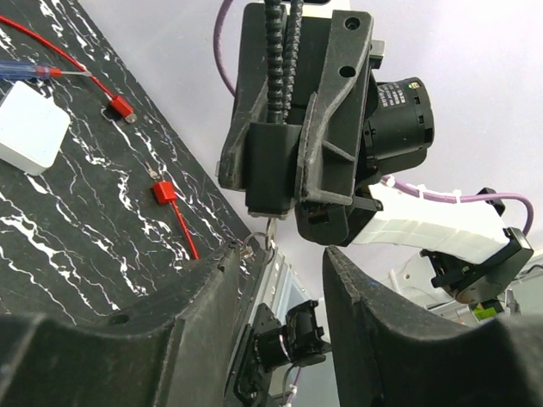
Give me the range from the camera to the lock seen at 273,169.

127 mm

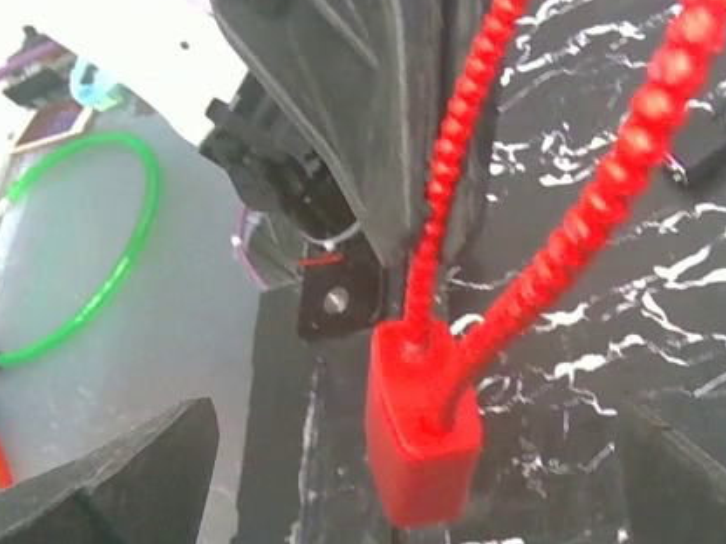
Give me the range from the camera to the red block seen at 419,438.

133 mm

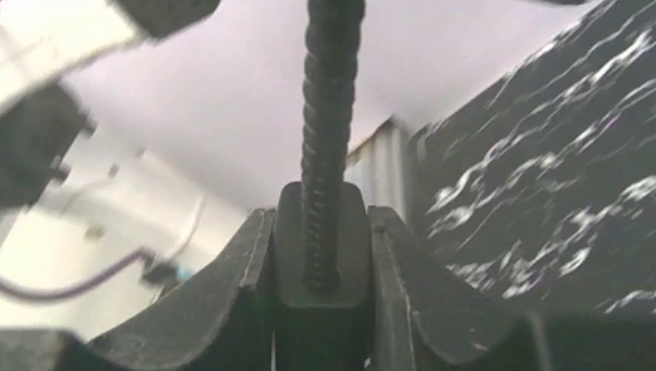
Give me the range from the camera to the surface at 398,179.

769 mm

